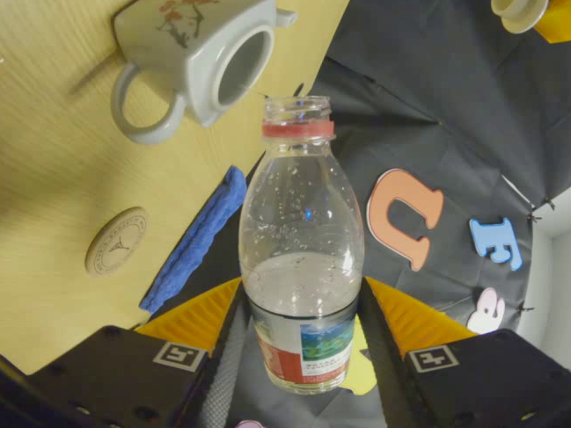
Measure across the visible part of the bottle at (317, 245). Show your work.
Physical size ≈ 5.0 cm
Edge pixels: (239, 245), (363, 245)
Size in pixels = 363 − 239 = 124 px
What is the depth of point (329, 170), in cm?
11.0
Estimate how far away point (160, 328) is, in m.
0.082
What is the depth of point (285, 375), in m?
0.117
